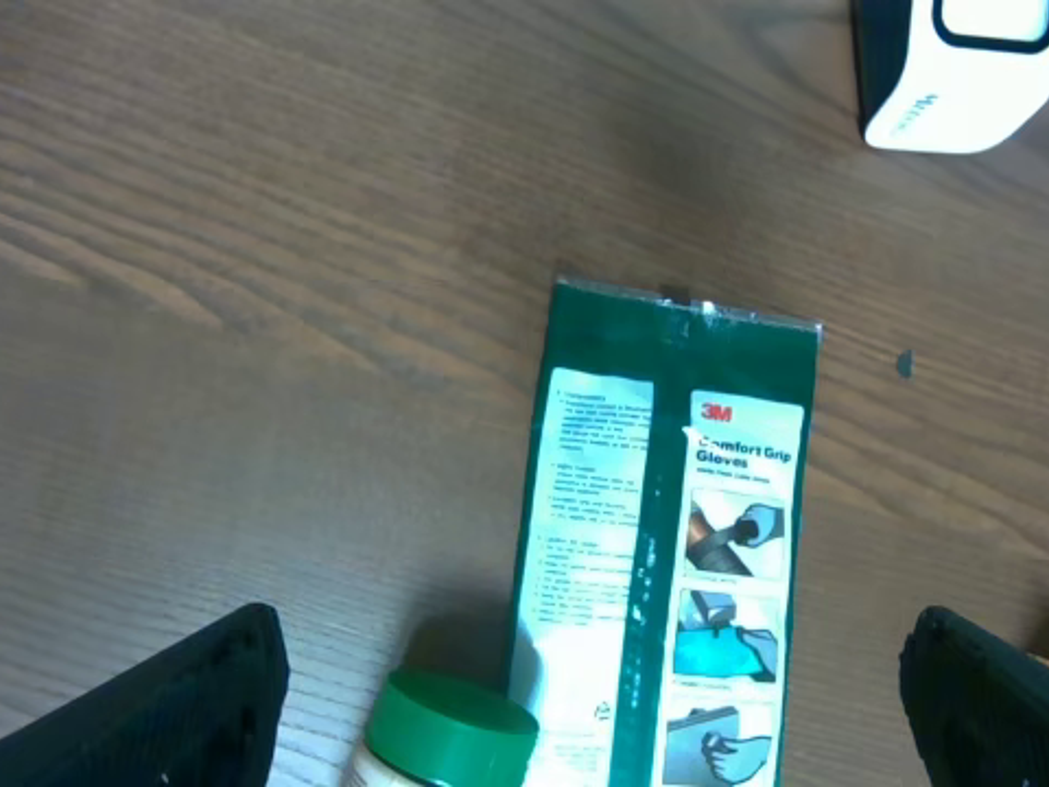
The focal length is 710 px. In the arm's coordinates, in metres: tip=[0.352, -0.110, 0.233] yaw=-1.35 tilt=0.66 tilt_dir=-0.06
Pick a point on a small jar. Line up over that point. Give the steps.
Small jar: pixel (449, 733)
Where the gripper would land: (474, 554)
Error right in the picture ≈ -0.010 m
Error up in the picture ≈ -0.060 m
Picture right, in the arm's axes = (cos(yaw), sin(yaw)) = (cos(-1.35), sin(-1.35)) = (0.219, -0.976)
Picture up, in the arm's axes = (-sin(yaw), cos(yaw)) = (0.976, 0.219)
Move = error right × picture right + error up × picture up = -0.010 × (0.219, -0.976) + (-0.060) × (0.976, 0.219) = (-0.061, -0.003) m
Goal = tip + move = (0.352, -0.110) + (-0.061, -0.003) = (0.291, -0.113) m
Length of the move = √((-0.061)² + (-0.003)²) = 0.061 m
Lined up before moving (within 0.02 m)? 0.061 ≥ 0.02, so no
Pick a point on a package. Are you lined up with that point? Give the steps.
Package: pixel (678, 381)
Where the gripper would land: (474, 554)
Error right in the picture ≈ 0.097 m
Error up in the picture ≈ 0.084 m
Picture right, in the arm's axes = (cos(yaw), sin(yaw)) = (cos(-1.35), sin(-1.35)) = (0.219, -0.976)
Picture up, in the arm's axes = (-sin(yaw), cos(yaw)) = (0.976, 0.219)
Move = error right × picture right + error up × picture up = 0.097 × (0.219, -0.976) + 0.084 × (0.976, 0.219) = (0.103, -0.076) m
Goal = tip + move = (0.352, -0.110) + (0.103, -0.076) = (0.455, -0.186) m
Length of the move = √(0.103² + (-0.076)²) = 0.128 m
Lined up (within 0.02 m)? 0.128 ≥ 0.02, so no
